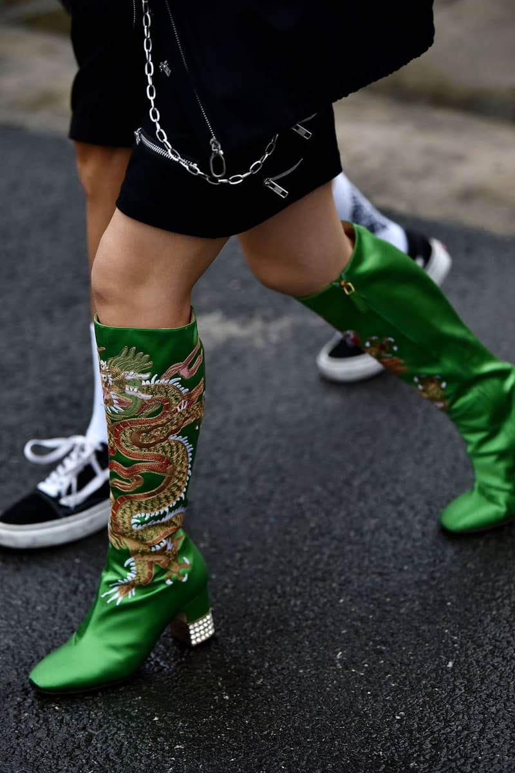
The picture puts the white sock seen at 98,401 at a depth of 201 centimetres.
Between the black sneaker seen at 344,346 and pixel 406,571, the one that comes first in depth is pixel 406,571.
Pixel 0,370 sits deeper in the scene than pixel 167,422, by 84 centimetres.
The scene depth at the green satin boot seen at 143,511 is 169 centimetres.
Measured point to point, pixel 60,605 and the white sock seen at 98,401 are 29 centimetres apart.
The scene depth at pixel 60,605 is 191 centimetres.
A string stretched from the green satin boot seen at 143,511 to the black sneaker seen at 344,346 would measure 76 centimetres.
